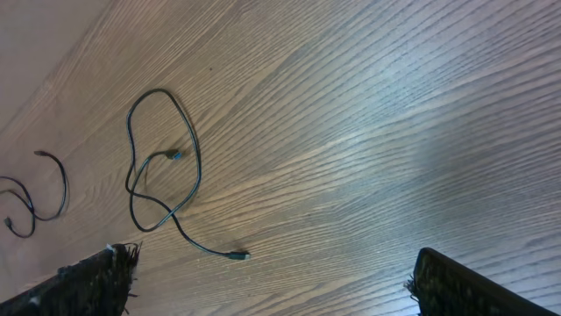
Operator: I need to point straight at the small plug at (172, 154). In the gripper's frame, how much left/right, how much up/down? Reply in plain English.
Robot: The gripper should go 173 mm to the left and 115 mm down.
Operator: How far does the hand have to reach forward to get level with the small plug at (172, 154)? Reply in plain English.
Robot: 346 mm along the approach axis.
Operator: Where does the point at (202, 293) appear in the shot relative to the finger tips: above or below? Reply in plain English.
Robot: In the shot, the point at (202, 293) is below the finger tips.
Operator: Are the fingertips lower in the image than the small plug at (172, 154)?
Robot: Yes.
